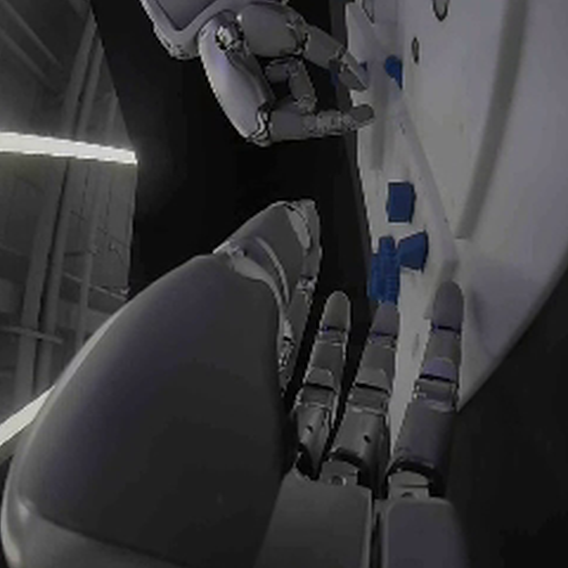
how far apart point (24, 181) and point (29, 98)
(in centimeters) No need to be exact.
62

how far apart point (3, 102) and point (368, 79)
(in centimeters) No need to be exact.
293

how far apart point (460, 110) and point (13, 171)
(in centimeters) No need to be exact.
309

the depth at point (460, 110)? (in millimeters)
127

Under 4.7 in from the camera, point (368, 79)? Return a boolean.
false

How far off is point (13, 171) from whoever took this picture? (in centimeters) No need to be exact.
199

